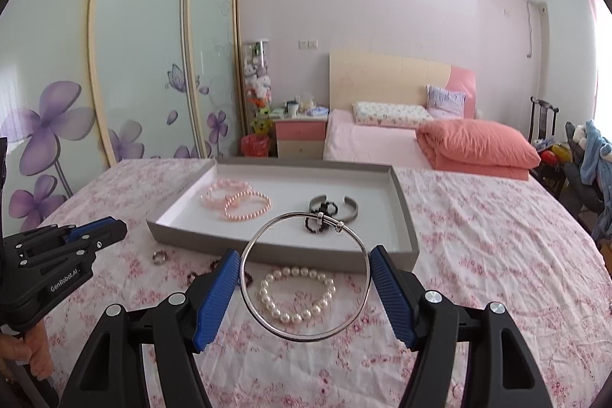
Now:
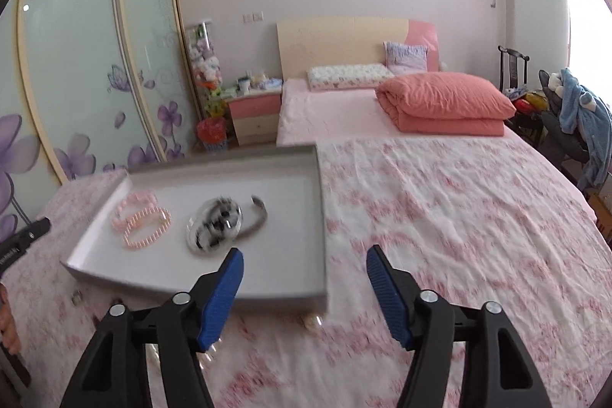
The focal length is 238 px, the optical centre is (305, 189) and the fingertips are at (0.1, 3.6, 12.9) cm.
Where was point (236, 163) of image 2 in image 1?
[320, 171]
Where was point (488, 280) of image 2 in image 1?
[510, 269]
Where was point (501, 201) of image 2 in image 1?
[520, 223]
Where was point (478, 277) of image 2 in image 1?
[503, 266]
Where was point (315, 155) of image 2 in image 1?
[390, 174]
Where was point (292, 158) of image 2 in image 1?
[369, 174]
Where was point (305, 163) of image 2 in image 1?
[381, 179]
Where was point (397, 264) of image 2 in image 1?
[451, 252]
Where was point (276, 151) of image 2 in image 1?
[354, 166]
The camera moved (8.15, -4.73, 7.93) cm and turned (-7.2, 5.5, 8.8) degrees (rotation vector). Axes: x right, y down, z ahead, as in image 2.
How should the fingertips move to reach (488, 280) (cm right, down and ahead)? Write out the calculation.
In image 1: (510, 269)
Lens distortion: too large to triangulate
Estimated depth ≈ 15.2 cm
Right of the camera ≈ 16.2 cm
Down from the camera ≈ 8.0 cm
Offset = (right, down, depth) - fingertips = (16.2, 8.0, 15.2) - (0.1, 3.6, 12.9) = (16.1, 4.4, 2.3) cm
Between the fingers? no
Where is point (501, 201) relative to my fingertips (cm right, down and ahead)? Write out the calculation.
In image 1: (520, 223)
Lens distortion: too large to triangulate
Estimated depth ≈ 22.1 cm
Right of the camera ≈ 24.5 cm
Down from the camera ≈ 1.5 cm
Offset = (right, down, depth) - fingertips = (24.5, 1.5, 22.1) - (0.1, 3.6, 12.9) = (24.4, -2.1, 9.2) cm
Between the fingers? no
